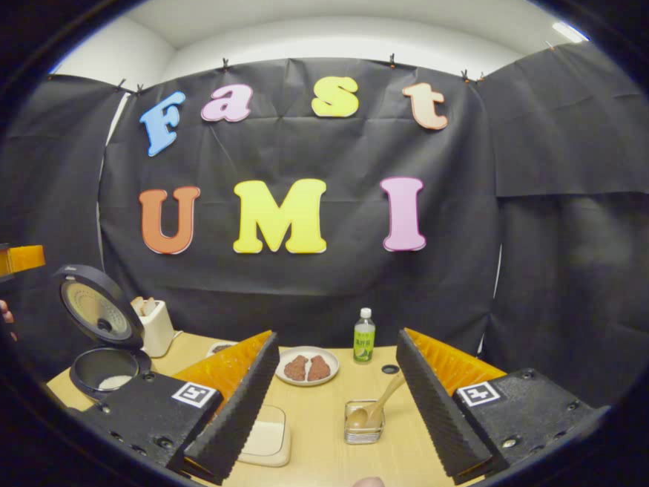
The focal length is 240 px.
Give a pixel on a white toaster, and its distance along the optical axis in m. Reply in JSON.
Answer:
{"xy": [156, 327], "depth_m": 0.587}

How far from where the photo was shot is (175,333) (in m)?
0.757

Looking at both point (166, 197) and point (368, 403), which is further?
point (166, 197)

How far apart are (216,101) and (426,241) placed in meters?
1.125

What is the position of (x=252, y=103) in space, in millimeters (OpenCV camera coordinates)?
(-315, -674, 818)

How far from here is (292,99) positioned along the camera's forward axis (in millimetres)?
830

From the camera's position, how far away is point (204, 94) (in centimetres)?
77.0

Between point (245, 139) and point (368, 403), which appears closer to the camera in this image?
point (368, 403)

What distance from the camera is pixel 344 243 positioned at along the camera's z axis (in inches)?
34.41

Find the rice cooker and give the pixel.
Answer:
[102,370]

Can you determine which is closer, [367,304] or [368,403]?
[368,403]

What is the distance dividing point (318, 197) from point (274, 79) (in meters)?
0.680

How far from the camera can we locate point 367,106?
0.851 metres

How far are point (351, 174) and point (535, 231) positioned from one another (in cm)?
76.5

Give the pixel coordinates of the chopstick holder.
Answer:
(363, 424)

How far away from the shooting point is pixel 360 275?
2.865ft

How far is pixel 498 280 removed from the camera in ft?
2.671

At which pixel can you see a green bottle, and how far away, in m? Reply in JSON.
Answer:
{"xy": [364, 336], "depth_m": 0.631}

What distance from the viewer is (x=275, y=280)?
0.873 meters

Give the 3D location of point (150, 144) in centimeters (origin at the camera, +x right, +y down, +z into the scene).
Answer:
(-77.5, -48.8, 74.5)

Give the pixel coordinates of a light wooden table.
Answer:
(317, 445)

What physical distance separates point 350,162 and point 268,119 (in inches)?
15.83
